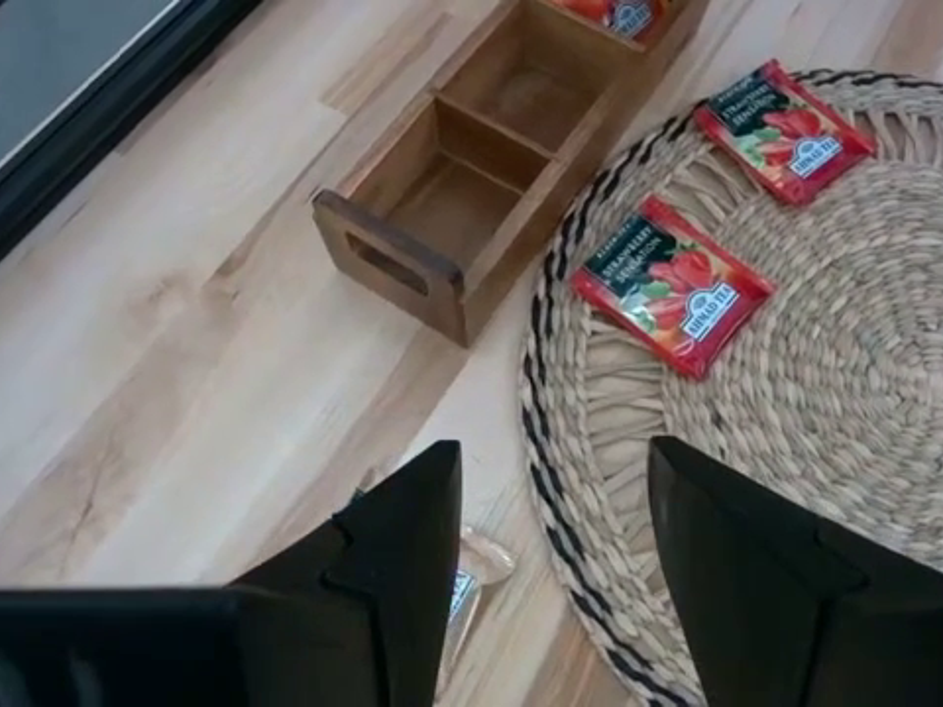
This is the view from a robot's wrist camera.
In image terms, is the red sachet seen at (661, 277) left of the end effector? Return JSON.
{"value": false}

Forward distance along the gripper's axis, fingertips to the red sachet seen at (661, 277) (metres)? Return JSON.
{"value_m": 0.205}

